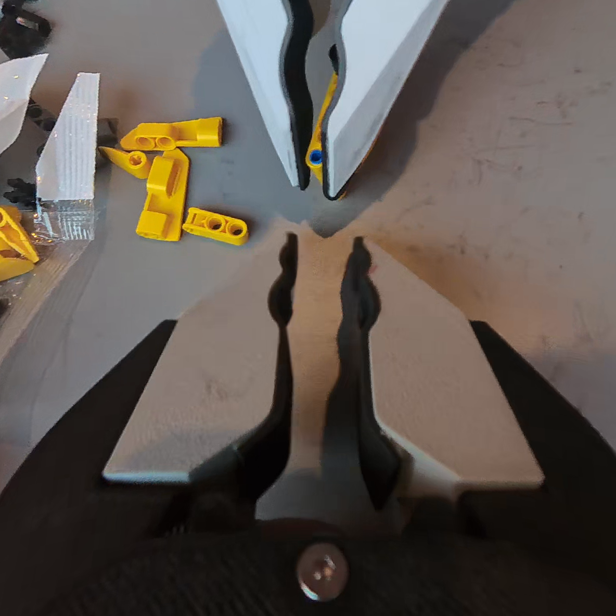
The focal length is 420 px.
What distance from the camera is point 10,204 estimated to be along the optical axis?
0.160 metres

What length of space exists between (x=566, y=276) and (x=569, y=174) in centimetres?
4.5

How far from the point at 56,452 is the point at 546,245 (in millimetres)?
169

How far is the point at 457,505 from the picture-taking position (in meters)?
0.064

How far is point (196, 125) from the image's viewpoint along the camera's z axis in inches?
6.45

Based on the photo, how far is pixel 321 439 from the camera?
0.146 metres

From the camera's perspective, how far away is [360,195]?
0.163m

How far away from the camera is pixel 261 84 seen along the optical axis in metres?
0.119

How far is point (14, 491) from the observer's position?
66mm

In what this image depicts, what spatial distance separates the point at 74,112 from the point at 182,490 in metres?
0.142

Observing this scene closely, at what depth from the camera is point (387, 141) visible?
0.552 feet

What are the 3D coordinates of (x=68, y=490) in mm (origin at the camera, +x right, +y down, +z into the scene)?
(-35, 26, 66)

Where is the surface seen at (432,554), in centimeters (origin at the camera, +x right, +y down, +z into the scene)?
(1.5, 3.0, 5.3)

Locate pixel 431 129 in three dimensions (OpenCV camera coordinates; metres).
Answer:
(0.053, -0.077, 0.170)

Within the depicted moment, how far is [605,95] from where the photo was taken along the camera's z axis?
174 millimetres
